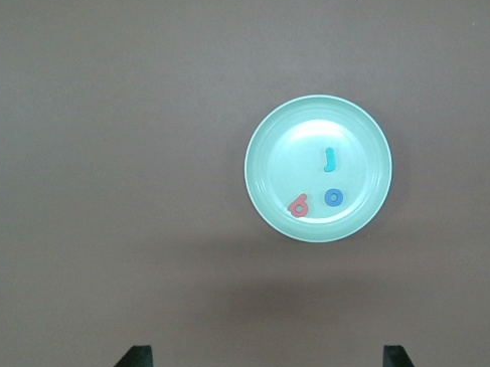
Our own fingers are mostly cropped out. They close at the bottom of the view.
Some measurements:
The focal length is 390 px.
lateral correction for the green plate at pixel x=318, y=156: Right.
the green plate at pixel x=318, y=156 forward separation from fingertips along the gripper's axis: 38.7 cm.
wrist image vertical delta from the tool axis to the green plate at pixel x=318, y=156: Up 9.8 cm.
